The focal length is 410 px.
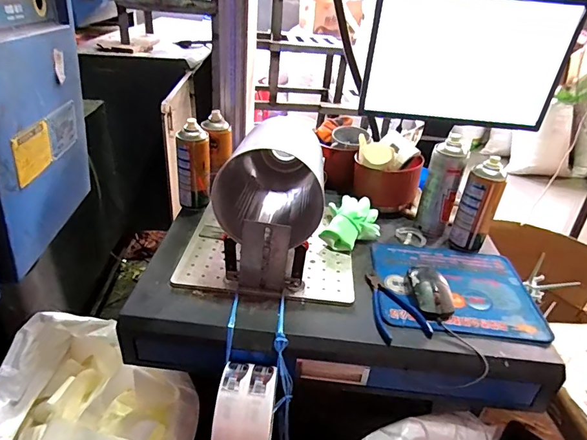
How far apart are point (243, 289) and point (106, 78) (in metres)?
1.12

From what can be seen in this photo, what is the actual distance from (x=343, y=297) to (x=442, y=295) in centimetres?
15.3

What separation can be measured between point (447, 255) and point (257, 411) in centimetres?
46.5

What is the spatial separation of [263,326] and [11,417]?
0.47m

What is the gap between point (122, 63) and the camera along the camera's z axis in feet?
4.62

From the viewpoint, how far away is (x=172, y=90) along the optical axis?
129.1 centimetres

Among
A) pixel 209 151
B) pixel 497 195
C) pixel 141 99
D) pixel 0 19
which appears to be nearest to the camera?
pixel 0 19

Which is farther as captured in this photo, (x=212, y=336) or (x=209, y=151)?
(x=209, y=151)

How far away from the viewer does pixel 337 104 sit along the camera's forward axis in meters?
1.79

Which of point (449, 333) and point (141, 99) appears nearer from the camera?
point (449, 333)

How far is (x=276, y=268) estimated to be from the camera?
2.031 feet

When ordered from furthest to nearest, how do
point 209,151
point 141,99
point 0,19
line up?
point 141,99
point 209,151
point 0,19

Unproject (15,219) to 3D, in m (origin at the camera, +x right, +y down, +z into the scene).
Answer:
(-0.393, 0.000, 0.563)

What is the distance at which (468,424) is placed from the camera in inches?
24.70

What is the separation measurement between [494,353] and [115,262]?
1608mm

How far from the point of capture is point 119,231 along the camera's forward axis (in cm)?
183.2

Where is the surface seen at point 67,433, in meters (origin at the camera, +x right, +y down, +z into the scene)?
(-0.373, 0.353, 0.660)

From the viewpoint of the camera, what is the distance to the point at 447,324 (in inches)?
24.64

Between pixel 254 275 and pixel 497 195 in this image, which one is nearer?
pixel 254 275

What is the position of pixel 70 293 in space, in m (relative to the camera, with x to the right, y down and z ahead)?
(-0.700, 0.232, 1.253)

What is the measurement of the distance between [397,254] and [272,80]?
1.29m

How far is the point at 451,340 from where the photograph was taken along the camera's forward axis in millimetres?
601

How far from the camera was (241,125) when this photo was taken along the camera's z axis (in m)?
0.89
